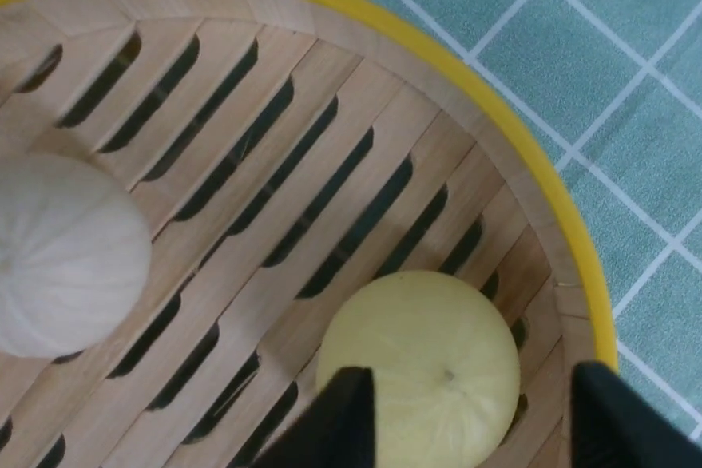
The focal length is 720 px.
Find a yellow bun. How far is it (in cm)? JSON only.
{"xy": [426, 354], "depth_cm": 17.8}
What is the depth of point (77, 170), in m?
0.18
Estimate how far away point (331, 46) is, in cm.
21.6
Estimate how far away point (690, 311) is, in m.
0.25
